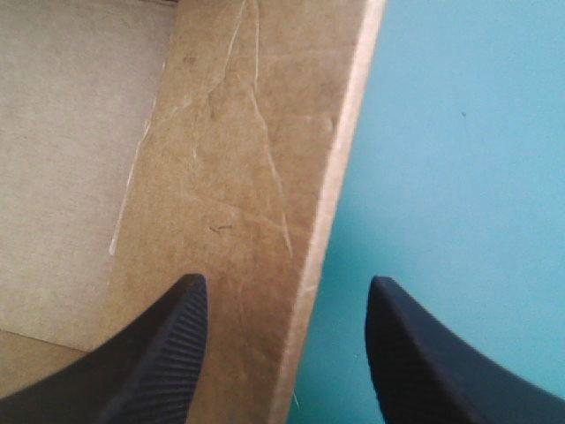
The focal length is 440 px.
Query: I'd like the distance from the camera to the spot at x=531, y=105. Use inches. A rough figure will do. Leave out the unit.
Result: 8
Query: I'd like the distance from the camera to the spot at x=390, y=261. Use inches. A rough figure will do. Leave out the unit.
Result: 8
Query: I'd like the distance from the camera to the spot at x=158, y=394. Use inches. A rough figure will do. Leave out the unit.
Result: 3
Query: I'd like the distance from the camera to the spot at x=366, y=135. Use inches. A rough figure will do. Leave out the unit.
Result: 8
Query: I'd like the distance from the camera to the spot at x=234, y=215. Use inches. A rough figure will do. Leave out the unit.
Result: 5
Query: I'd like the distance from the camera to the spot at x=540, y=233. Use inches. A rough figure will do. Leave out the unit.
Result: 8
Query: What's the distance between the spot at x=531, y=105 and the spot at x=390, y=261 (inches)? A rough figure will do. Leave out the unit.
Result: 4
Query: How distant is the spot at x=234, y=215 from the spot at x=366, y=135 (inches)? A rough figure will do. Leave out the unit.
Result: 4
